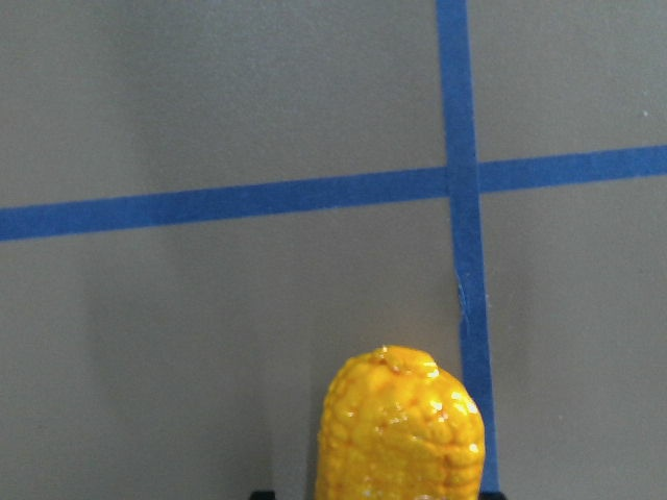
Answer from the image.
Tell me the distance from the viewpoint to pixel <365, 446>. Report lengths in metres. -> Approx. 0.129 m
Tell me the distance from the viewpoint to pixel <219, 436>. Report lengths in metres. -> Approx. 0.163 m
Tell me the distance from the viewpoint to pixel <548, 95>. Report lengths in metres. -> Approx. 0.162 m
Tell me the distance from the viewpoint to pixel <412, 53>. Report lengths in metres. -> Approx. 0.158 m
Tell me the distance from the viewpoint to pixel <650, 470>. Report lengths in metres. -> Approx. 0.177 m
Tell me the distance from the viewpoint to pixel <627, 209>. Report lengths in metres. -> Approx. 0.168 m
